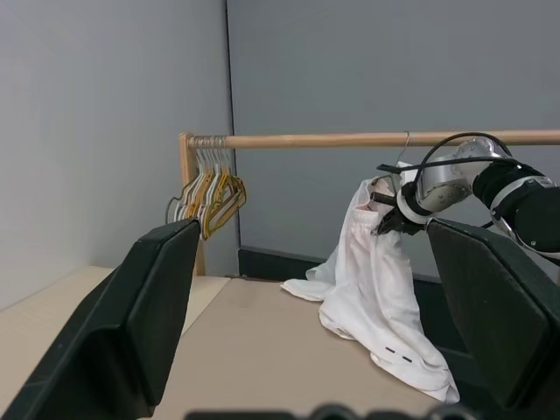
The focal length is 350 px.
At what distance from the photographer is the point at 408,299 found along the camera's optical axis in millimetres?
548

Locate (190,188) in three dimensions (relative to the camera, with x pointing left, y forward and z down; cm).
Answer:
(18.9, 73.8, -5.1)

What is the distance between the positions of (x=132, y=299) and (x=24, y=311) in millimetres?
779

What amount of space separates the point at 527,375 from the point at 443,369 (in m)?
0.470

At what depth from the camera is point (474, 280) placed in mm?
80

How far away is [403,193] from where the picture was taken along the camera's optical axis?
0.506 metres

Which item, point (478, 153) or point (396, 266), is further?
point (396, 266)

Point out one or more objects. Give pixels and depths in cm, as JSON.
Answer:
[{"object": "shorts", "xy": [373, 281], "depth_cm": 58.1}]

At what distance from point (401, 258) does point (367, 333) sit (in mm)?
137

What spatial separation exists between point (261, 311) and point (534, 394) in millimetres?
613

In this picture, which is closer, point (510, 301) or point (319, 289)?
point (510, 301)

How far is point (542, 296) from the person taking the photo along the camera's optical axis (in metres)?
0.062

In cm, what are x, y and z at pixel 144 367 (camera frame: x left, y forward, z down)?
(2.6, 6.6, 3.0)

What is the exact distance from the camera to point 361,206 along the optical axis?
603mm

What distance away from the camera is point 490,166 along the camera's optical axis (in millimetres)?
393

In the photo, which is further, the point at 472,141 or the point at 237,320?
the point at 237,320

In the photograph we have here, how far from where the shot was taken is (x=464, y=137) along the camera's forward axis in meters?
0.522

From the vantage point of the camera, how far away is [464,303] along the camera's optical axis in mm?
85
